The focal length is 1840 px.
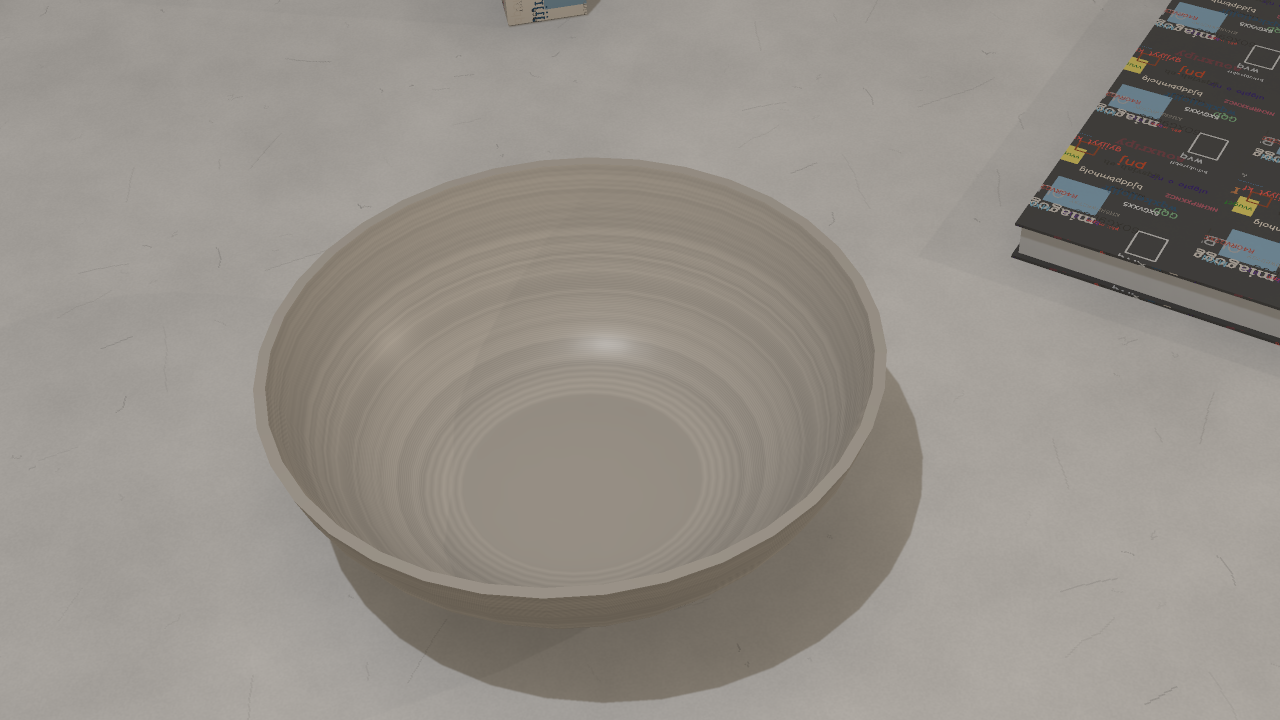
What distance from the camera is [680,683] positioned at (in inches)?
17.90

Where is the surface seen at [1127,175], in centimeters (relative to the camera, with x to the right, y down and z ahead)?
(15.0, -5.7, 56.8)

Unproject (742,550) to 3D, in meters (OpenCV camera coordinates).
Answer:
(0.023, 0.043, 0.417)

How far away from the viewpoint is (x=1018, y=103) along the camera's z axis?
0.62m

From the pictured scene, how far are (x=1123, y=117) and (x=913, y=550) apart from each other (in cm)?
18.7

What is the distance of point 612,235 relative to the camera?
530 millimetres

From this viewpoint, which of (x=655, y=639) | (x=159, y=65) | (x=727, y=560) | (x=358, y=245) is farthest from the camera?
(x=159, y=65)

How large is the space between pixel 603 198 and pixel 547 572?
11.4 centimetres

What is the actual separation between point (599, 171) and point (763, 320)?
64 mm

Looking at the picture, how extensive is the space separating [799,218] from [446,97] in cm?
18.4

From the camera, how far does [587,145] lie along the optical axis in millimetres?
615

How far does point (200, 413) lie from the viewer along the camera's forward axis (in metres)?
0.53

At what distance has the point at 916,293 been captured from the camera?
554 millimetres

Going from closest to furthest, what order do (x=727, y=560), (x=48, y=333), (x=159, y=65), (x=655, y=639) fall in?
(x=727, y=560), (x=655, y=639), (x=48, y=333), (x=159, y=65)

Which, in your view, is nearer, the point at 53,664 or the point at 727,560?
the point at 727,560

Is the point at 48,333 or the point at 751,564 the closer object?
the point at 751,564

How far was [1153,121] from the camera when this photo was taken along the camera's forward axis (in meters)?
0.59

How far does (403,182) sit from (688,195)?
126 mm

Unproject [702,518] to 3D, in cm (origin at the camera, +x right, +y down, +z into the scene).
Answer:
(1.7, 4.2, 48.7)

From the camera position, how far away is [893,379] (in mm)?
528

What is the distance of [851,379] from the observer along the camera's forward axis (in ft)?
1.56

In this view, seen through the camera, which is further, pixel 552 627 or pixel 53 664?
pixel 53 664

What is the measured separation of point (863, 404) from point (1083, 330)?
11.2cm
